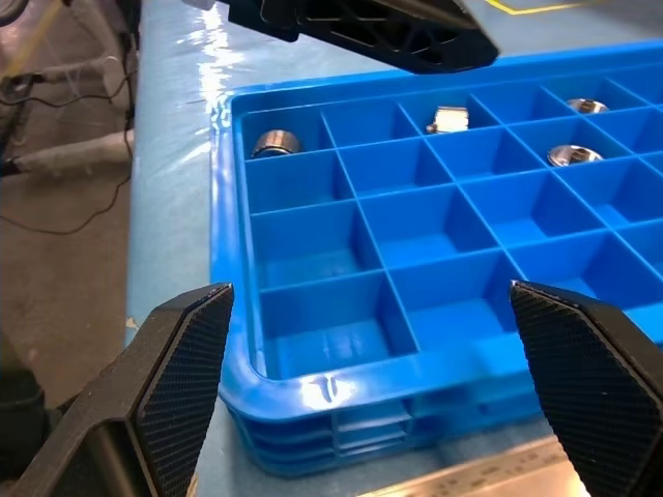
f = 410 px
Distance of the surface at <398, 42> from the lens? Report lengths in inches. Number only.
5.7

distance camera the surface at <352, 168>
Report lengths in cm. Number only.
24.5

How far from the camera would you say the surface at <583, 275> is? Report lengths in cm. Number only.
20.7

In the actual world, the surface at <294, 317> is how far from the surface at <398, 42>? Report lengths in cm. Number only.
11.8

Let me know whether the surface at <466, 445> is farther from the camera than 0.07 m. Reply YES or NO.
YES

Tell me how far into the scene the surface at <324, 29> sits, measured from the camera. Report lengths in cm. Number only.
14.1

